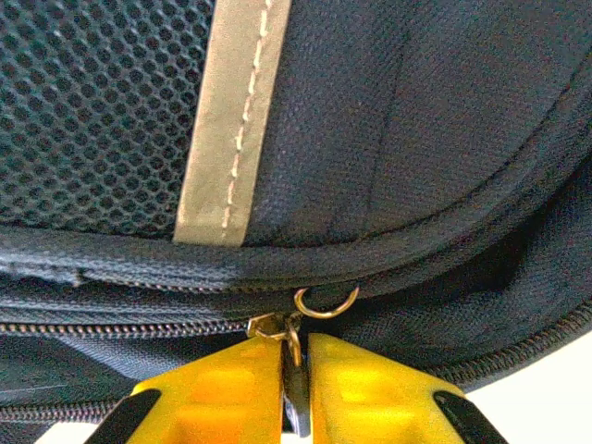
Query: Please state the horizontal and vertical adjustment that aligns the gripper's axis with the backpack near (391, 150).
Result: Right by 2.1 centimetres, up by 4.9 centimetres
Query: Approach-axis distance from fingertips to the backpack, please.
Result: 1.5 centimetres
